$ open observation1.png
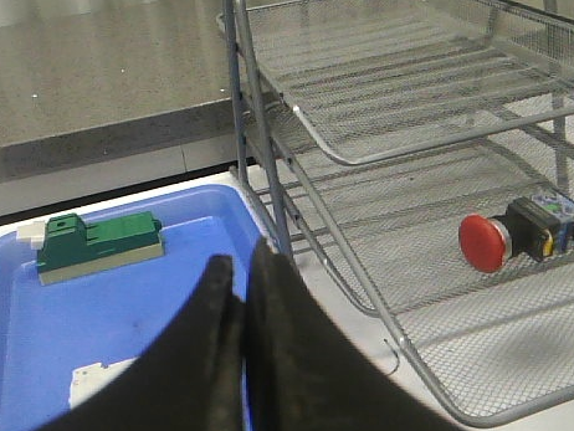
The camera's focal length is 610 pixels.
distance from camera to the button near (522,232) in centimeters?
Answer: 40.3 cm
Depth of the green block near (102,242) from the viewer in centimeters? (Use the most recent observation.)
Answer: 58.4 cm
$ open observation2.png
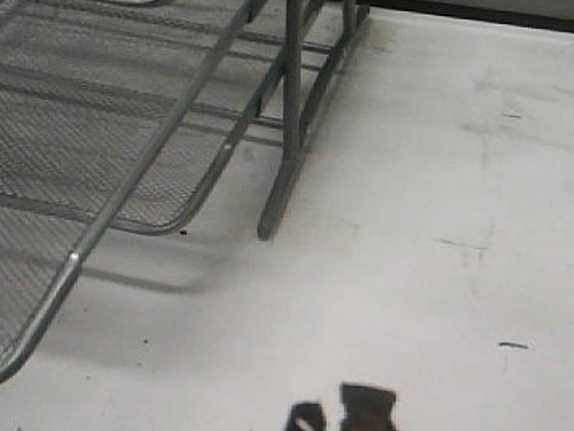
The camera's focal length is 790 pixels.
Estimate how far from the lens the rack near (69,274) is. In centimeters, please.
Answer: 29.8 cm
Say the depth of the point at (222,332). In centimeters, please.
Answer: 41.4 cm
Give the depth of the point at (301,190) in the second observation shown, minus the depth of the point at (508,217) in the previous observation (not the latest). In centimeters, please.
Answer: 8.9 cm
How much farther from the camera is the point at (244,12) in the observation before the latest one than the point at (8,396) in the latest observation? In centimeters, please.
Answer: 10.8 cm
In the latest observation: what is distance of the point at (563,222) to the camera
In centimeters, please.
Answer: 47.8 cm
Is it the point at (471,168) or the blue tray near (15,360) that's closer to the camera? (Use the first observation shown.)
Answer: the blue tray near (15,360)
